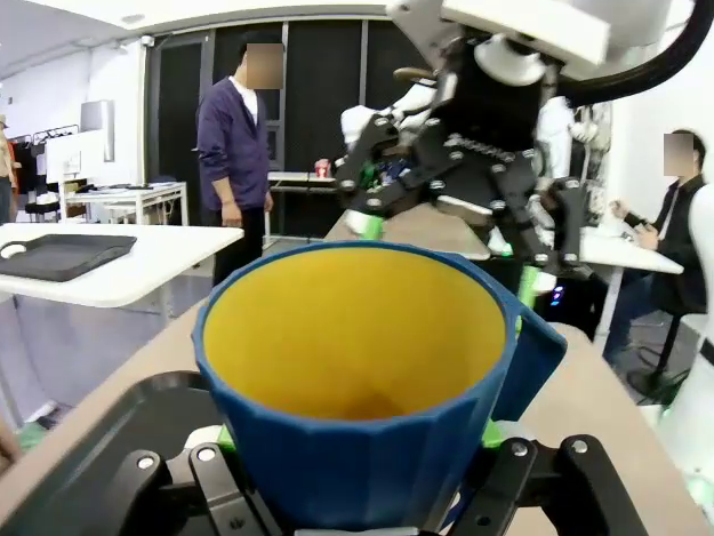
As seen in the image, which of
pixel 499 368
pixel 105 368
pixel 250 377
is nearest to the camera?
pixel 499 368

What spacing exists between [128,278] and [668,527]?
89.9cm

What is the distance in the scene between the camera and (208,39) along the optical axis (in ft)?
13.923

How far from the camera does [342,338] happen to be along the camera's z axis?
0.450ft

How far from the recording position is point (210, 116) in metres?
1.679

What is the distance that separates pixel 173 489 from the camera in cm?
8.6

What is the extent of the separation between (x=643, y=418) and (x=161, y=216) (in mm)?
4279

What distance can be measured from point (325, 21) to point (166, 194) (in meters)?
2.573

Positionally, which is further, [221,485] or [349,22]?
[349,22]

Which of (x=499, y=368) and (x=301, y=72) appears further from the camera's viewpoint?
(x=301, y=72)

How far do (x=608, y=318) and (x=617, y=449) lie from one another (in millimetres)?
1466

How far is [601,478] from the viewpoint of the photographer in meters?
0.081

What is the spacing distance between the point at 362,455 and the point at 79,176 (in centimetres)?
428.5

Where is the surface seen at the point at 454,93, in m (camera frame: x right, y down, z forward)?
(0.053, -0.095, 0.207)

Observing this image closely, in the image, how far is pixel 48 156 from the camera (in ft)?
10.102

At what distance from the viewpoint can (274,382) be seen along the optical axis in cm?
12.4

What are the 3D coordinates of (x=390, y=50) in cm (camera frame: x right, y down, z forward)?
(36.8, -239.8, 413.5)

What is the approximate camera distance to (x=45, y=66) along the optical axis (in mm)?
4165

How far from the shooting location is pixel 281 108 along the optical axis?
4343 mm

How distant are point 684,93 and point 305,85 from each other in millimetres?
3852

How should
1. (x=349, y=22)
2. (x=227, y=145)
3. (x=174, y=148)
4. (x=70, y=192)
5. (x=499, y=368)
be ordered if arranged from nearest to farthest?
(x=499, y=368) < (x=227, y=145) < (x=70, y=192) < (x=349, y=22) < (x=174, y=148)

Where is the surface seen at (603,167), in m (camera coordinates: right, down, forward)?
(2.721, -1.121, 3.916)
